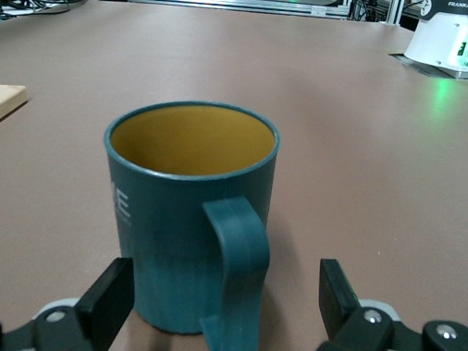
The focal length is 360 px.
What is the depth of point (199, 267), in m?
0.15
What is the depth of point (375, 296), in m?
0.21
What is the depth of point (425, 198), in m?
0.31
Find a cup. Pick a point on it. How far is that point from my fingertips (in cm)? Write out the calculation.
Where the fingertips would meet: pixel (227, 268), depth ≈ 16.4 cm
Cup: pixel (181, 212), depth ≈ 13.9 cm
Ahead = object depth − fingertip depth = 13.9 − 16.4 = -2.5 cm
Right of the fingertips ≈ -1.6 cm
Down from the fingertips ≈ -3.1 cm
Straight-line distance = √(ahead² + right² + down²) = √((-2.5)² + (-1.6)² + (-3.1)²) = 4.3 cm
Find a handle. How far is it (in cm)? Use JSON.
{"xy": [240, 262], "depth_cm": 12.7}
